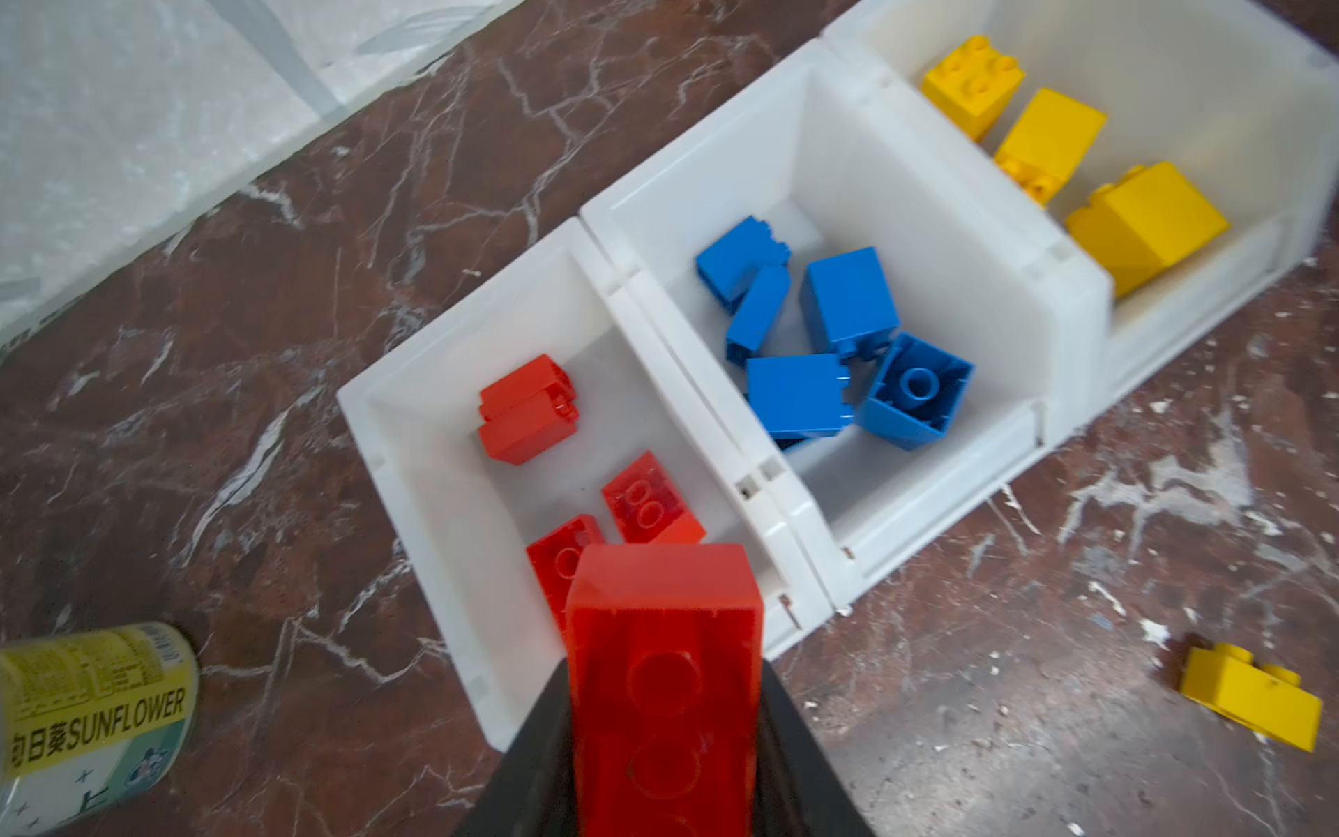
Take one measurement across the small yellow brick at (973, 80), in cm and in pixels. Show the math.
Real span: about 3.5 cm
Edge pixels: (947, 57), (1004, 109)
Span in pixels = sqrt((1004 - 947)^2 + (109 - 57)^2) = 77 px
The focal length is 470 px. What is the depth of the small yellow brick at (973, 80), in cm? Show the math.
Distance from the camera = focal length * real span / span in pixels = 470 * 3.5 / 77 = 21.4 cm
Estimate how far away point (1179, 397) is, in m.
0.22
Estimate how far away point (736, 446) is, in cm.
16.4
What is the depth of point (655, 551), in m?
0.08
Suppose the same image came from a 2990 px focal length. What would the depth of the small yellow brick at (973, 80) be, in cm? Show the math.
Distance from the camera = focal length * real span / span in pixels = 2990 * 3.5 / 77 = 135.9 cm
